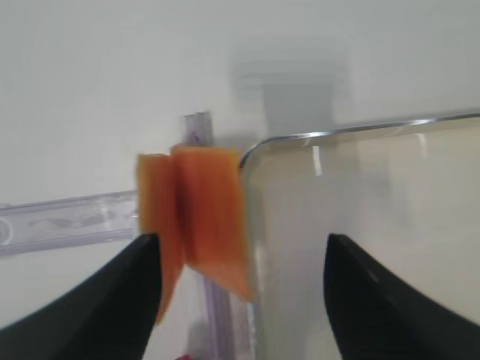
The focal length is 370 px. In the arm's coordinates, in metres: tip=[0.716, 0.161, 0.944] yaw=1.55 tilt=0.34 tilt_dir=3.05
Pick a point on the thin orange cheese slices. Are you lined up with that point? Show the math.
Thin orange cheese slices: at (199, 226)
Going straight down, the gripper lands at: (238, 212)
Error right in the image ≈ -0.022 m
Error up in the image ≈ -0.013 m
Image right, in the arm's axes = (cos(yaw), sin(yaw)) = (cos(1.55), sin(1.55)) = (0.021, 1.000)
Image up, in the arm's axes = (-sin(yaw), cos(yaw)) = (-1.000, 0.021)
Move = error right × image right + error up × image up = -0.022 × (0.021, 1.000) + (-0.013) × (-1.000, 0.021) = (0.013, -0.022) m
Goal = tip + move = (0.716, 0.161) + (0.013, -0.022) = (0.729, 0.139) m
Length of the move = √(0.013² + (-0.022)²) = 0.026 m
Lined up (within 0.02 m)? 0.026 ≥ 0.02, so no
